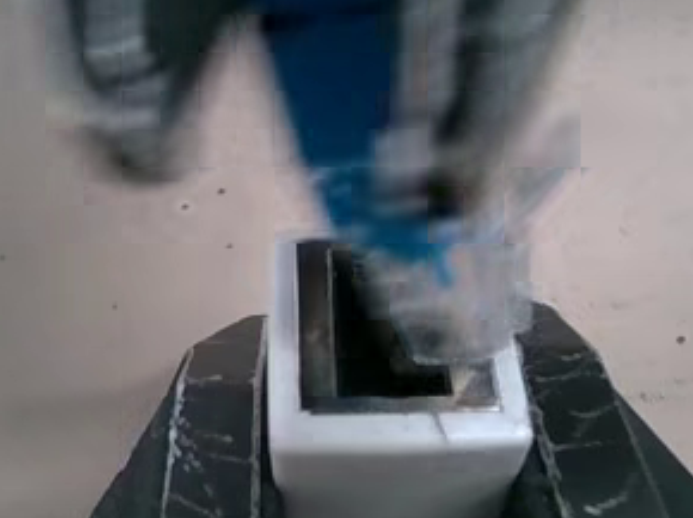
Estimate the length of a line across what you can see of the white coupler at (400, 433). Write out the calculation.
True size ~ 1.9 cm
Endpoints: (268, 433), (531, 433)
Size in the image = 531 - 268 = 263 px
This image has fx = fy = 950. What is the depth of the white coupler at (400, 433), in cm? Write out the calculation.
Depth = focal length * true size / size in the image = 950 * 1.9 / 263 = 6.9 cm
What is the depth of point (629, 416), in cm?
7.3
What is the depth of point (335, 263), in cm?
8.1
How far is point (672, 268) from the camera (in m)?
0.110
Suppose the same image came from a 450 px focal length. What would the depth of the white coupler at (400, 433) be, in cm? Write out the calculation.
Depth = focal length * true size / size in the image = 450 * 1.9 / 263 = 3.3 cm
